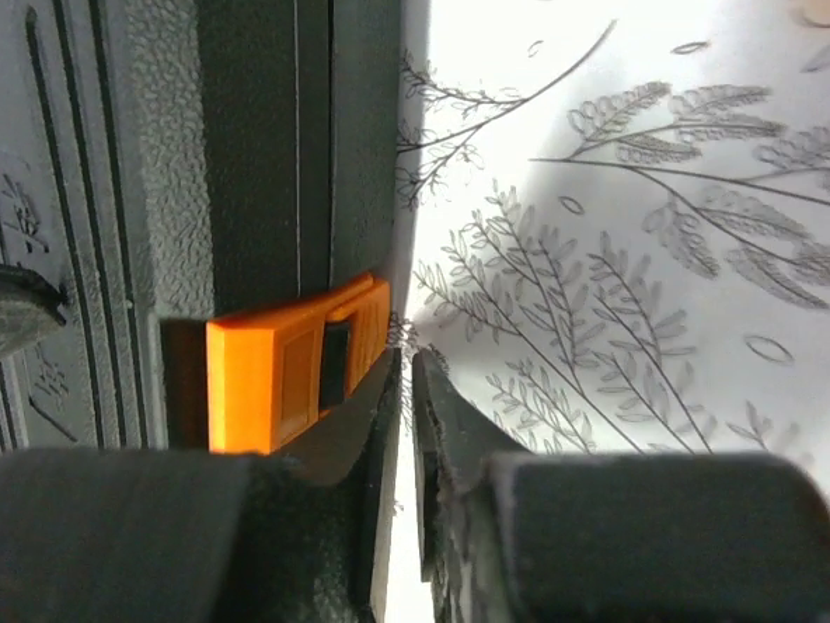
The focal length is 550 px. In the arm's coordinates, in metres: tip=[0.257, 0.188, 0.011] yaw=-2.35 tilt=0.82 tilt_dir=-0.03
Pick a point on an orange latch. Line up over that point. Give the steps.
Orange latch: pixel (265, 357)
Going straight down, the gripper lands at: (406, 361)
Gap right in the picture ≈ 0.002 m
Gap up in the picture ≈ 0.018 m
Picture right, in the arm's axes = (cos(yaw), sin(yaw)) = (cos(-2.35), sin(-2.35)) = (-0.703, -0.711)
Picture up, in the arm's axes = (-sin(yaw), cos(yaw)) = (0.711, -0.703)
Move = gap right * picture right + gap up * picture up = 0.002 * (-0.703, -0.711) + 0.018 * (0.711, -0.703) = (0.011, -0.014) m
New position = tip + move = (0.257, 0.188) + (0.011, -0.014) = (0.268, 0.174) m
Distance to move = sqrt(0.011^2 + (-0.014)^2) = 0.018 m
Lined up to begin with (within 0.02 m)? 0.018 < 0.02, so yes
